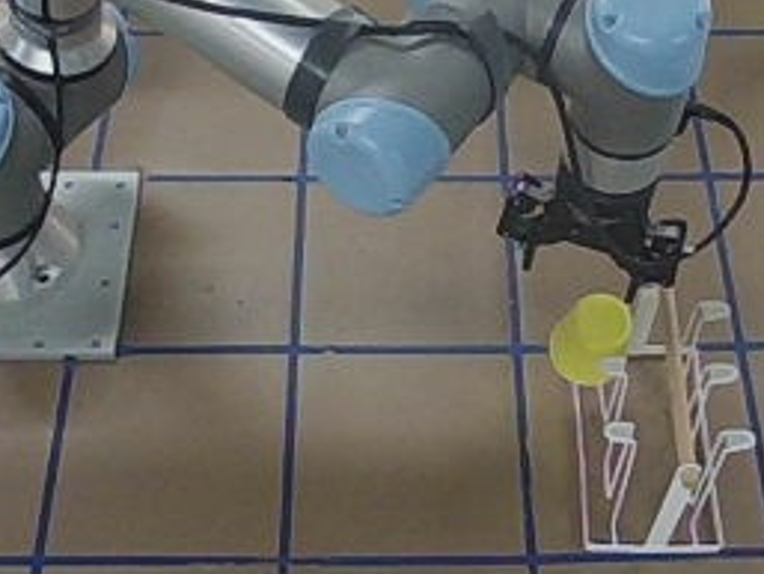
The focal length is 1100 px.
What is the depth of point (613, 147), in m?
0.733
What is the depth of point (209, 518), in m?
1.085
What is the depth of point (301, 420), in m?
1.140
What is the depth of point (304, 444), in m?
1.123
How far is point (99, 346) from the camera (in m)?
1.178
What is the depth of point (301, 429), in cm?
113.4
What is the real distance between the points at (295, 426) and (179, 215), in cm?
31.6
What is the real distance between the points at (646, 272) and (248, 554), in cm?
46.4
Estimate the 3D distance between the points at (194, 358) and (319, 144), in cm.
56.9
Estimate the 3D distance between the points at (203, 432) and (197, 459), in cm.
3.4
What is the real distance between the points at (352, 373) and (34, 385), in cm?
33.8
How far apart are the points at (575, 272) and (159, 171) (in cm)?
50.6
